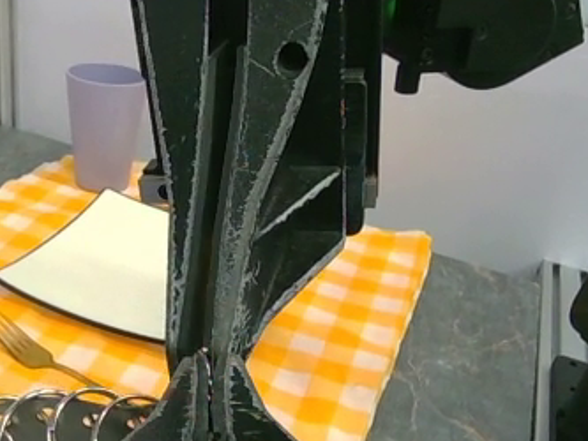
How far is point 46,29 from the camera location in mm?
887

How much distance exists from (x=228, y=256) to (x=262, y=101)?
0.132 feet

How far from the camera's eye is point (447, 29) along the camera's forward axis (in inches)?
10.23

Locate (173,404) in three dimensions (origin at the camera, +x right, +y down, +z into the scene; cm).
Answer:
(-2.0, 3.1, 11.3)

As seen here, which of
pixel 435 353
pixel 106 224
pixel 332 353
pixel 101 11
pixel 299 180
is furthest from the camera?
pixel 101 11

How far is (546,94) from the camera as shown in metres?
0.745

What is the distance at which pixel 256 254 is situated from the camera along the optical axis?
177mm

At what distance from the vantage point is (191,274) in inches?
6.33

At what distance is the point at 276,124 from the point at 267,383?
370mm

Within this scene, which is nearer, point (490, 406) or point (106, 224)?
point (490, 406)

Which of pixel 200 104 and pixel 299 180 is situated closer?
pixel 200 104

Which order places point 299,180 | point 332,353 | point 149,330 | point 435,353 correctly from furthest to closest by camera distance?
1. point 435,353
2. point 332,353
3. point 149,330
4. point 299,180

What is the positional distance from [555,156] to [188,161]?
66.4cm

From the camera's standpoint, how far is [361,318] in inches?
24.30

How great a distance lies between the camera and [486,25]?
264mm

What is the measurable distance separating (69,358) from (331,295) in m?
0.251

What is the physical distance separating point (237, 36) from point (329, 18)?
0.025 metres

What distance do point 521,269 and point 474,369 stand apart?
261mm

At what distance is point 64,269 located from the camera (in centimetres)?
58.1

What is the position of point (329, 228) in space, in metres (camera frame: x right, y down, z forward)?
(0.010, 0.003, 0.217)

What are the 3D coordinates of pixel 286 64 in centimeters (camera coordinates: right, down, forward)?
(-0.2, -3.9, 17.8)

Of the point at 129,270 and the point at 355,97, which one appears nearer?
the point at 355,97

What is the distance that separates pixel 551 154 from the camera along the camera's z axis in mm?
765
